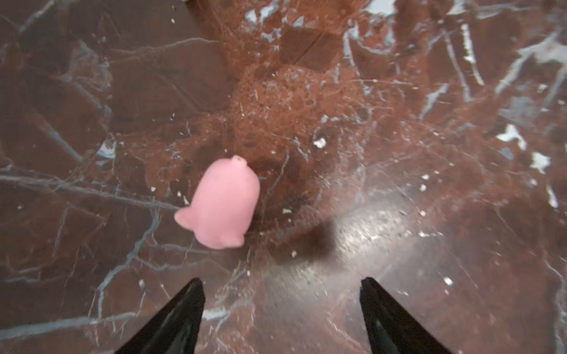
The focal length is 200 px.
Sideways and up-down adjustment to point the claw at the toy pig @ (217,216)? Answer in a sentence.
That's 3.0cm left and 2.9cm up.
Along the approach direction, how far is the toy pig @ (217,216) past the fingertips? Tell me briefly.
Looks like 1.5cm.
